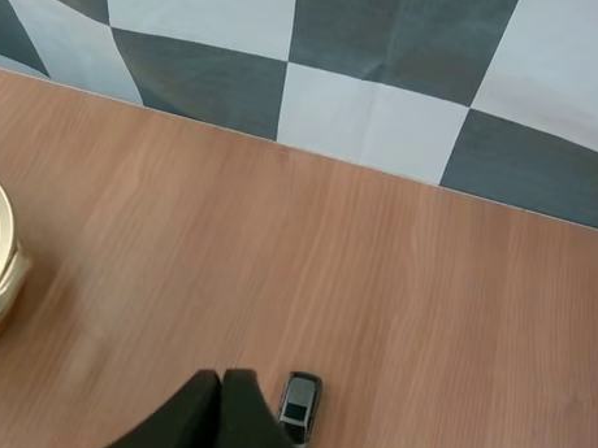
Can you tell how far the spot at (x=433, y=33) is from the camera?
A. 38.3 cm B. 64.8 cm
A. 38.3 cm

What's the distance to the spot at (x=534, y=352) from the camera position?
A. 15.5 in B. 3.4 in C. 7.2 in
A. 15.5 in

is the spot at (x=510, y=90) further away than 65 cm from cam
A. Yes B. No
B. No

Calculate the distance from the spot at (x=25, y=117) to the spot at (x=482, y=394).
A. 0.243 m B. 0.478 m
B. 0.478 m

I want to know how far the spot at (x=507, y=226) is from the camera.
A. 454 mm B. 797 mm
A. 454 mm

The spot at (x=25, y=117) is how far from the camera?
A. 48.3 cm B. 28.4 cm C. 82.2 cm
A. 48.3 cm

